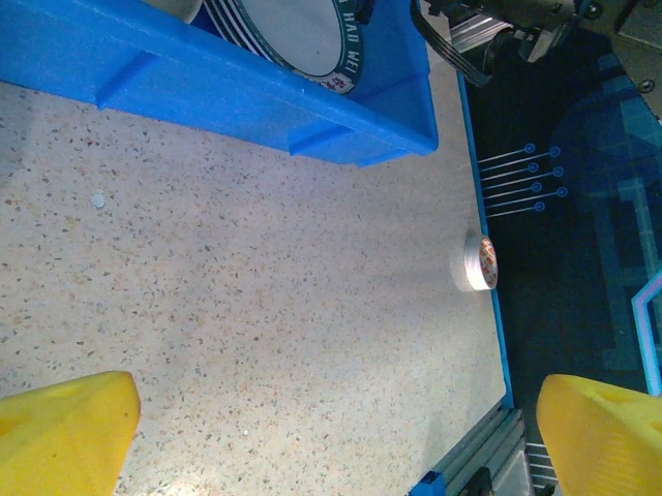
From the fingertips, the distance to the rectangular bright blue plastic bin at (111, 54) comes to 7 in.
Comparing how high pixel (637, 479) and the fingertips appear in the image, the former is lower.
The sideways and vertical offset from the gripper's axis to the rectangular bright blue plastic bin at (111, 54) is 4 in left and 3 in up.
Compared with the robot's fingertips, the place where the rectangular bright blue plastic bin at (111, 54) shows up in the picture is higher.
